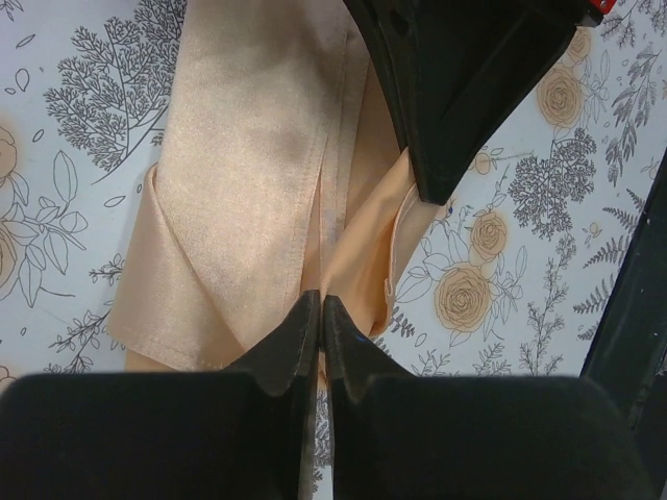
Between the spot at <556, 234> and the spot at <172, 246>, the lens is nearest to the spot at <172, 246>.
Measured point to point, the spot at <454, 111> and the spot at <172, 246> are 12.6 centimeters apart.
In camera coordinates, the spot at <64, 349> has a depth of 16.7 centimeters.
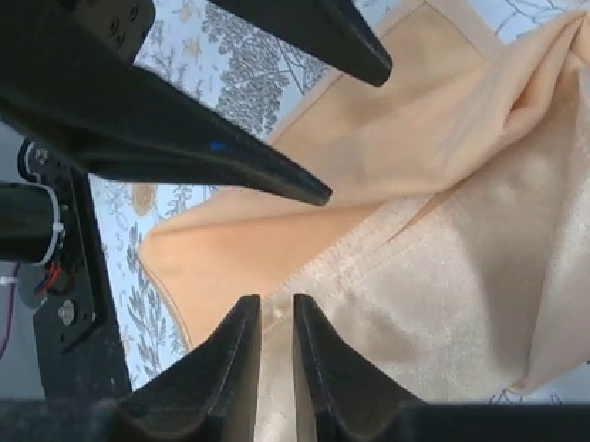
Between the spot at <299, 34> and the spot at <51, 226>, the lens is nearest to the spot at <299, 34>.
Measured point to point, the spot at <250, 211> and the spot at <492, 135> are 13.9 centimeters apart.
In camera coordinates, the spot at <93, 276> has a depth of 40.9 centimeters.
